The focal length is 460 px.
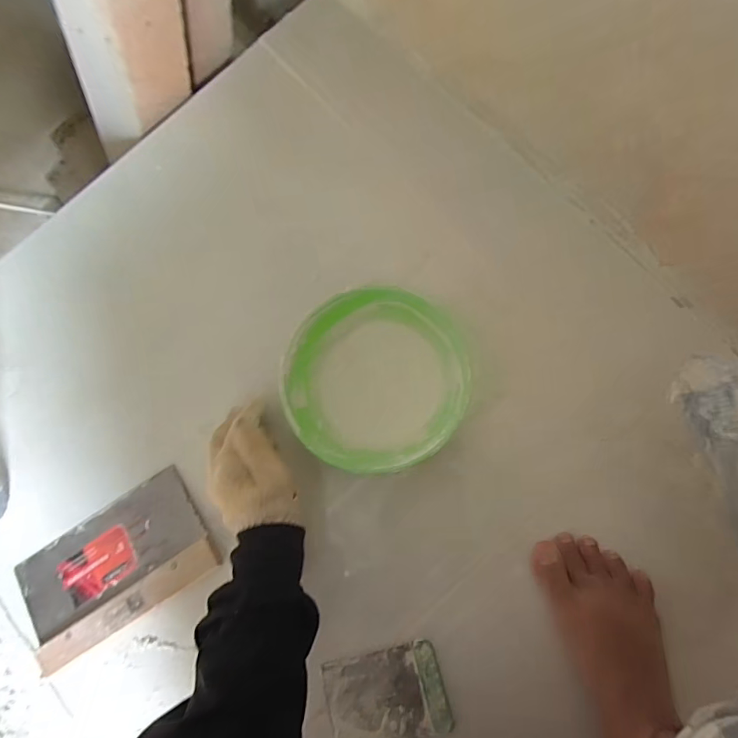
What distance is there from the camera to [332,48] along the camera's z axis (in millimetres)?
553

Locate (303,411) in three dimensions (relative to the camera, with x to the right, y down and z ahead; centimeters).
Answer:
(-6.0, 4.1, 42.6)

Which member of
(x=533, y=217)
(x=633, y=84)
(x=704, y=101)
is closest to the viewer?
(x=704, y=101)

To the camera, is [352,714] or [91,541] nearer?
[352,714]

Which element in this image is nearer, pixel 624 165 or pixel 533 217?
pixel 624 165

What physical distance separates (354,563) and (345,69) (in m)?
0.56

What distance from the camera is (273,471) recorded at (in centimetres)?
39.2

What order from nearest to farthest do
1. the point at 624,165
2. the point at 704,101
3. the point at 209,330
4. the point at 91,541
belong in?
the point at 704,101
the point at 624,165
the point at 91,541
the point at 209,330

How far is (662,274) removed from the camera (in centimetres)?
45.0

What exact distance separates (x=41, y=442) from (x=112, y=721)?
301mm

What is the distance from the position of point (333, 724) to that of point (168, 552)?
226 millimetres

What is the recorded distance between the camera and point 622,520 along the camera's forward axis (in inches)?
18.34

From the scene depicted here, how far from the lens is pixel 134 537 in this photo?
1.527ft

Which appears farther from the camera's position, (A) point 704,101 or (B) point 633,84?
(B) point 633,84

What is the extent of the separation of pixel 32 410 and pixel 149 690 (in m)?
0.32

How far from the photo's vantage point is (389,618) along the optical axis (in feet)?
1.44

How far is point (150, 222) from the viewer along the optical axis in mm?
536

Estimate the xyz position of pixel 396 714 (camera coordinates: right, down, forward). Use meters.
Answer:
(0.025, 0.318, 0.414)

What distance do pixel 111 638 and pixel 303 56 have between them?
66.3 cm

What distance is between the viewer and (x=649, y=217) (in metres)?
0.42

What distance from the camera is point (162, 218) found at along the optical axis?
0.54 metres

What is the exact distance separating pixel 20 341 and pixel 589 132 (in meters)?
0.62

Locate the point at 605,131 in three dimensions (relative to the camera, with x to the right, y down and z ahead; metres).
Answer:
(0.200, -0.200, 0.393)
